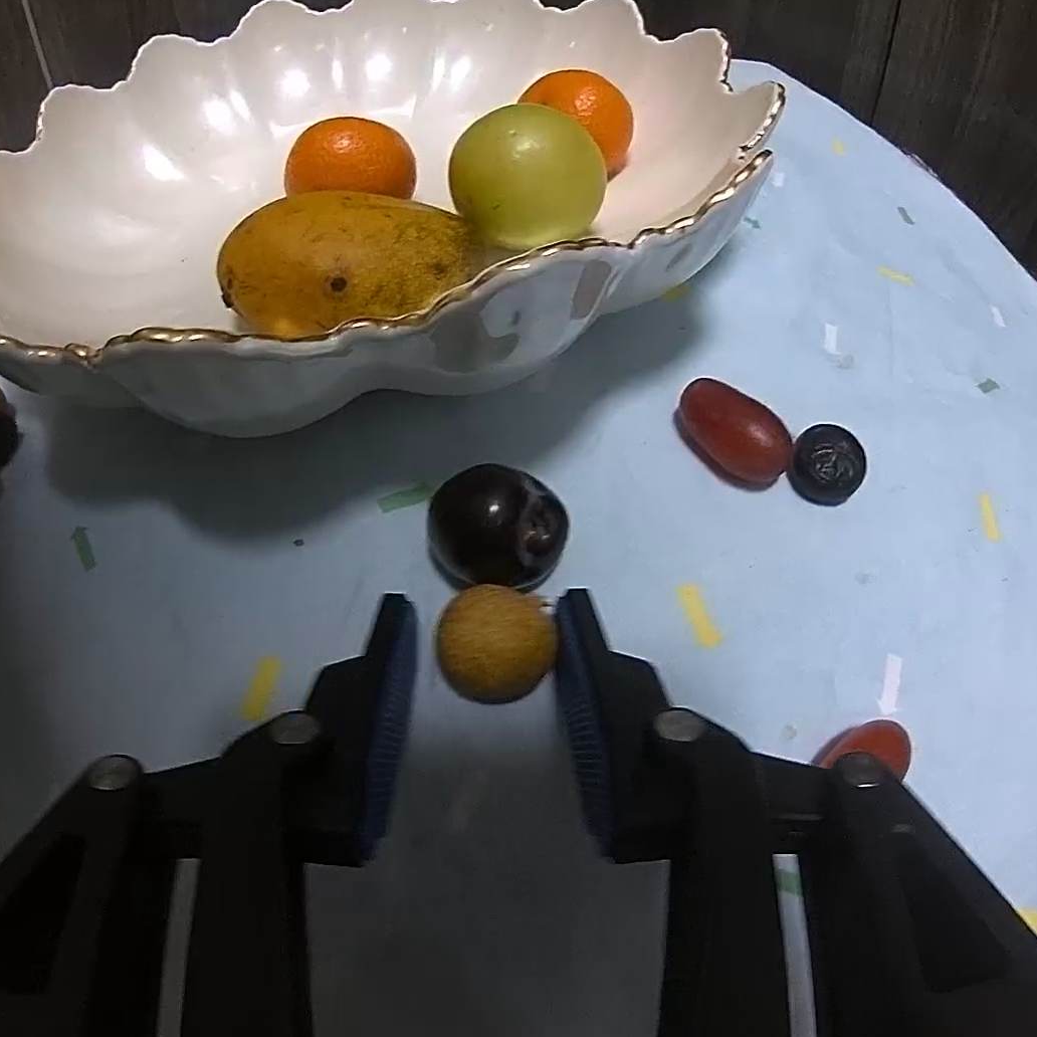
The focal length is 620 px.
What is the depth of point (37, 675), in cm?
11.6
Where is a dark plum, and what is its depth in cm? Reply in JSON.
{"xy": [496, 526], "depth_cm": 11.7}
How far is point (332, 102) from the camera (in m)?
0.26
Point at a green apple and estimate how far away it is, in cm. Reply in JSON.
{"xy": [527, 177], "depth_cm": 16.2}
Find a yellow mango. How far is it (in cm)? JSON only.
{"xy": [344, 259], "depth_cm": 14.7}
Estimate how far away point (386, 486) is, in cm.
15.0
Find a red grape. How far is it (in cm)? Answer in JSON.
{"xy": [736, 423], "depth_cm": 14.2}
